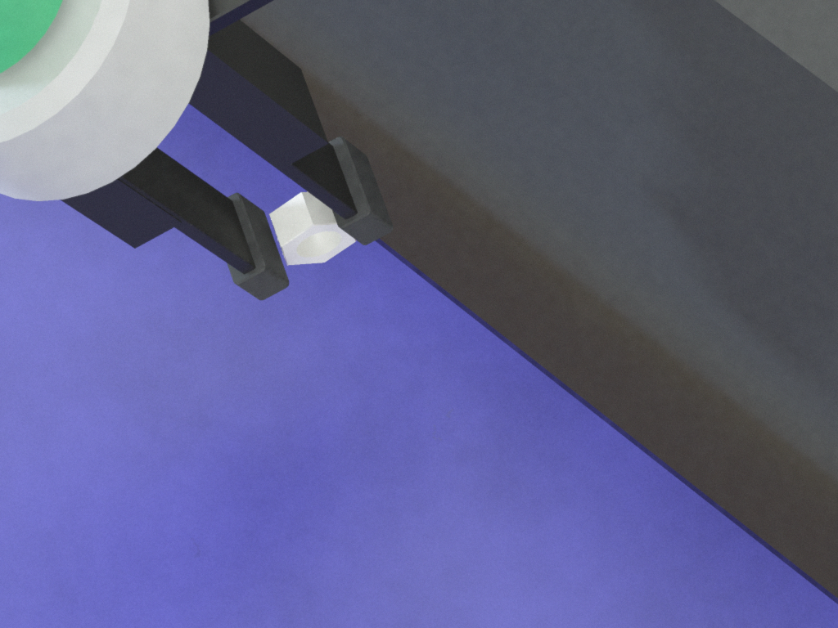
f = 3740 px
How distant is the point at (770, 441) from the nut at pixel (308, 231) (cm)? Roughly is fine. Format: JSON
=> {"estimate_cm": 18}
At what distance from the camera does the nut at pixel (308, 231) appear (cm)? Roughly is fine. Format: JSON
=> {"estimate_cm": 96}
Which is nearer to us in this shot, the point at (65, 235) or the point at (124, 236)? Format: JSON
=> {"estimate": "point at (124, 236)"}
Distance from camera: which is greater, the point at (770, 441) or the point at (179, 40)? Format: JSON
=> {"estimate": "point at (770, 441)"}
Give me the depth of the point at (69, 186). Give it in cm. Roughly is fine. Format: JSON
=> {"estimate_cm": 84}
Find the depth of the point at (622, 309). Give it in cm. Roughly is fine. Format: JSON
=> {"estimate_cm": 108}
Give me the direct distance from the point at (179, 40) to the point at (65, 235). Give it in cm. Roughly is fine. Format: JSON
=> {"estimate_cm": 24}
